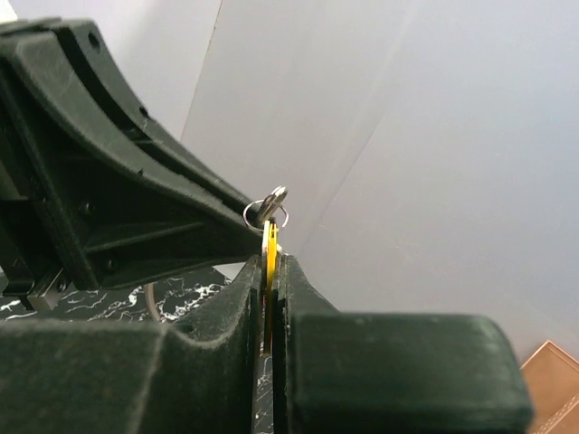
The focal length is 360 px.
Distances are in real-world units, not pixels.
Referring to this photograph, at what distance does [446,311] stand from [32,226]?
73.9 cm

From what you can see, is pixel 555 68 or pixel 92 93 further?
pixel 555 68

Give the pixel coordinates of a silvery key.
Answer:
(276, 198)

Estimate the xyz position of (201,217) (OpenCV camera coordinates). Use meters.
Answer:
(-0.038, -0.001, 0.153)

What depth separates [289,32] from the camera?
73.2 centimetres

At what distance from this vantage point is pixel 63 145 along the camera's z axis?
0.123 metres

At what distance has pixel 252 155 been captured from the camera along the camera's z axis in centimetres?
82.4

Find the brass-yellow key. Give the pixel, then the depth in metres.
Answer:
[270,249], 0.136 metres

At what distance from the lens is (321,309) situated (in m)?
0.083

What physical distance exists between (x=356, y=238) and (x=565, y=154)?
1.296 ft

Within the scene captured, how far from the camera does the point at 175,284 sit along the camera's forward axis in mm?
781

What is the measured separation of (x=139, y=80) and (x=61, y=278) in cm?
65.9

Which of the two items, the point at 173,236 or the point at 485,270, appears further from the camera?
the point at 485,270

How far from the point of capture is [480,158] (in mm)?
646

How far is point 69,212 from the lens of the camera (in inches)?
5.14

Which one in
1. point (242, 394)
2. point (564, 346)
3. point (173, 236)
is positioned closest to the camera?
point (242, 394)

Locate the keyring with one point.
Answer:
(267, 214)

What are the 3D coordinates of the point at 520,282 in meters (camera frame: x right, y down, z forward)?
(0.428, 0.116, 0.655)

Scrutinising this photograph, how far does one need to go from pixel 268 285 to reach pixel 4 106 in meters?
0.098

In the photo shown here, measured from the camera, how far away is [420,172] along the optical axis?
692 mm
